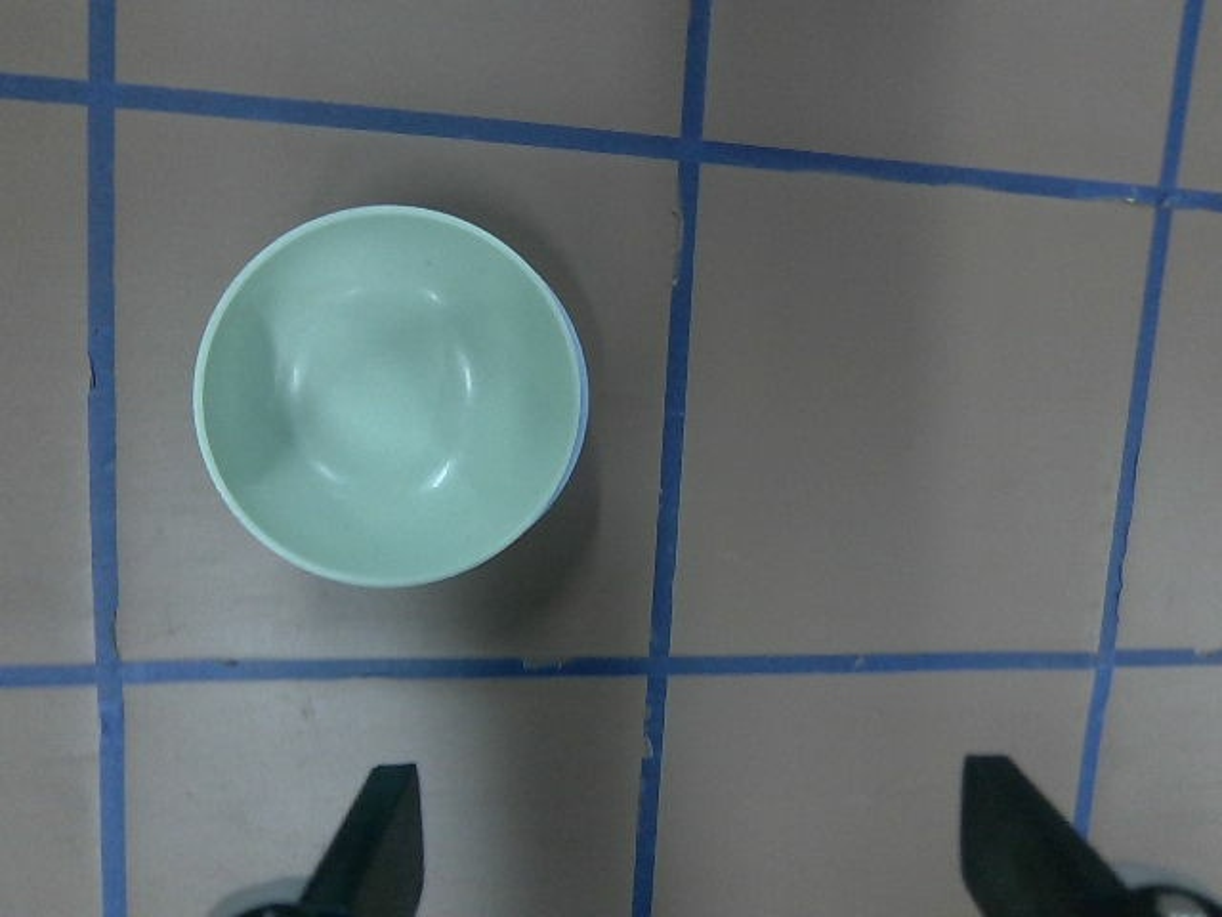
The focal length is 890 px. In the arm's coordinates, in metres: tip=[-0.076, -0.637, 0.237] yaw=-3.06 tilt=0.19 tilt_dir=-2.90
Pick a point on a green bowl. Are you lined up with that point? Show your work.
Green bowl: pixel (392, 390)
Spot straight below the gripper: (545, 544)
Error right in the picture ≈ -0.064 m
Error up in the picture ≈ 0.071 m
Picture right, in the arm's axes = (cos(yaw), sin(yaw)) = (cos(-3.06), sin(-3.06)) = (-0.997, -0.082)
Picture up, in the arm's axes = (-sin(yaw), cos(yaw)) = (0.082, -0.997)
Move = error right × picture right + error up × picture up = -0.064 × (-0.997, -0.082) + 0.071 × (0.082, -0.997) = (0.070, -0.066) m
Target = tip + move = (-0.076, -0.637) + (0.070, -0.066) = (-0.006, -0.703) m
Distance to move = √(0.070² + (-0.066)²) = 0.096 m
Lined up (within 0.02 m)? 0.096 ≥ 0.02, so no
